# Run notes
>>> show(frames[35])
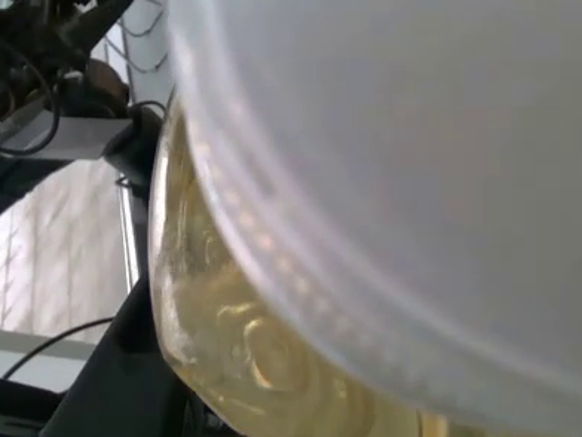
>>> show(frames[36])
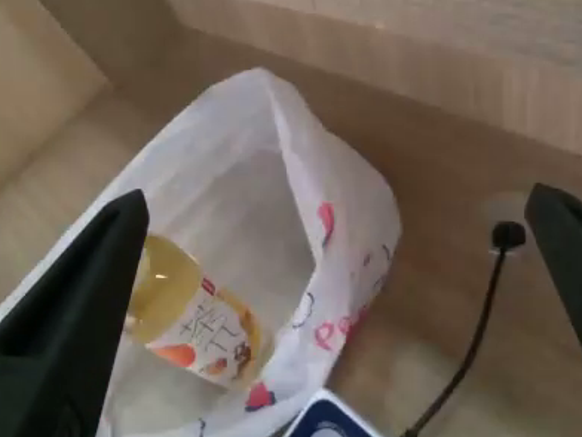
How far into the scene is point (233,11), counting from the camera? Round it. 0.6 m from the camera.
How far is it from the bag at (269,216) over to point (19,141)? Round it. They're about 0.5 m apart.
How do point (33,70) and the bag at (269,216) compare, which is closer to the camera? the bag at (269,216)
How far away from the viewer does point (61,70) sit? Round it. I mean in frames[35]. 0.5 m from the camera.
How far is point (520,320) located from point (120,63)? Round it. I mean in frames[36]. 0.6 m
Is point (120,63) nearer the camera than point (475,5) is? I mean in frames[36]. No
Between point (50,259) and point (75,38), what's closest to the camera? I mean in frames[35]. Point (75,38) is nearer.
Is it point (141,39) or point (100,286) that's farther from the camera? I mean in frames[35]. The farther one is point (141,39).
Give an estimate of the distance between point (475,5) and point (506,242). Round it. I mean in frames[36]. Somewhere around 0.3 m.
